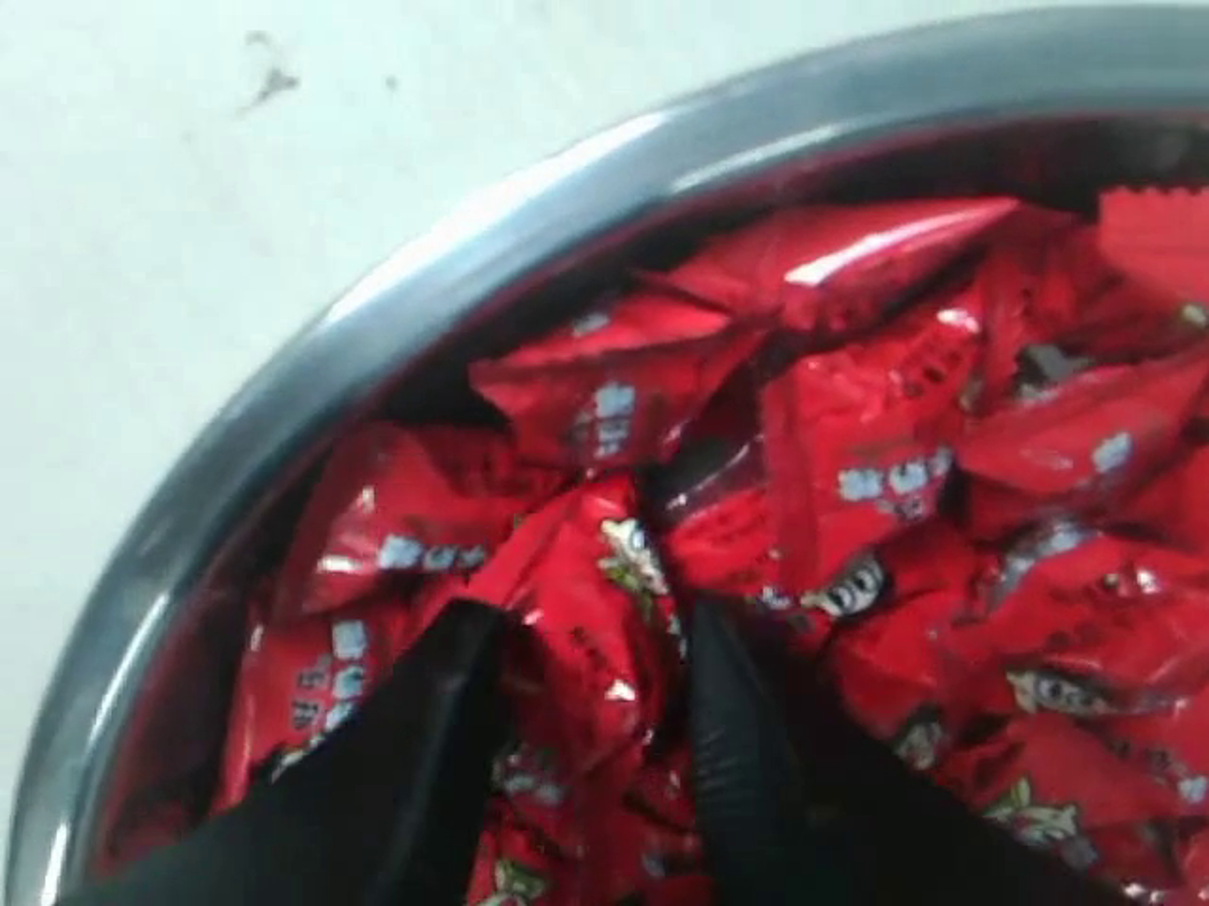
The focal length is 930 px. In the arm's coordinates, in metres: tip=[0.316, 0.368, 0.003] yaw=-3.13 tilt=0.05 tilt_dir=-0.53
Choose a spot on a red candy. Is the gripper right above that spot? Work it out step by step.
Red candy: at (408, 499)
Spot straight below the gripper: (596, 661)
Error right in the image ≈ -0.021 m
Error up in the image ≈ 0.025 m
Image right, in the arm's axes = (cos(yaw), sin(yaw)) = (cos(-3.13), sin(-3.13)) = (-1.000, -0.012)
Image up, in the arm's axes = (-sin(yaw), cos(yaw)) = (0.012, -1.000)
Move = error right × image right + error up × image up = -0.021 × (-1.000, -0.012) + 0.025 × (0.012, -1.000) = (0.021, -0.025) m
Goal = tip + move = (0.316, 0.368) + (0.021, -0.025) = (0.337, 0.343) m
Length of the move = √(0.021² + (-0.025)²) = 0.033 m
Lined up (within 0.02 m)? 0.033 ≥ 0.02, so no
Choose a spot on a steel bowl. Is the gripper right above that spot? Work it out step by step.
Steel bowl: at (1060, 104)
Spot straight below the gripper: (596, 661)
Error right in the image ≈ 0.040 m
Error up in the image ≈ 0.069 m
Image right, in the arm's axes = (cos(yaw), sin(yaw)) = (cos(-3.13), sin(-3.13)) = (-1.000, -0.012)
Image up, in the arm's axes = (-sin(yaw), cos(yaw)) = (0.012, -1.000)
Move = error right × image right + error up × image up = 0.040 × (-1.000, -0.012) + 0.069 × (0.012, -1.000) = (-0.039, -0.069) m
Goal = tip + move = (0.316, 0.368) + (-0.039, -0.069) = (0.277, 0.299) m
Length of the move = √((-0.039)² + (-0.069)²) = 0.079 m
Lined up (within 0.02 m)? 0.079 ≥ 0.02, so no
